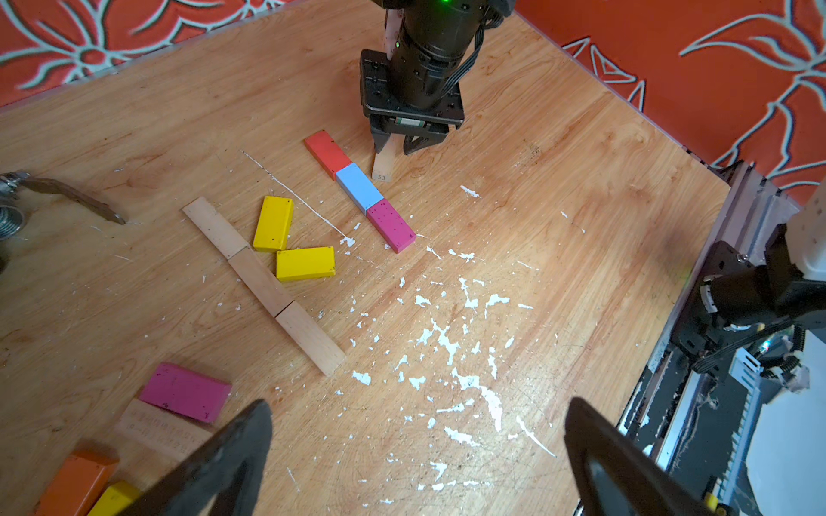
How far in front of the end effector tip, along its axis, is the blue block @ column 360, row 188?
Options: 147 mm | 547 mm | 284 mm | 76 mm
284 mm
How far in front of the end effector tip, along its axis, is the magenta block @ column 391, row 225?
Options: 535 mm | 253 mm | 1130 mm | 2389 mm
253 mm
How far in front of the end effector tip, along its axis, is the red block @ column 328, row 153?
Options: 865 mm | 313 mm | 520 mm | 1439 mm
313 mm
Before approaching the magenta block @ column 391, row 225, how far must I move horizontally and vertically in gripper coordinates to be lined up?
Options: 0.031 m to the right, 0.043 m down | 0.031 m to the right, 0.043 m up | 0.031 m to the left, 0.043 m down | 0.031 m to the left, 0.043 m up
0.031 m to the left, 0.043 m down
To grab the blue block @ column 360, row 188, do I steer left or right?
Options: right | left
left
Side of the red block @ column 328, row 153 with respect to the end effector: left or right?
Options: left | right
left
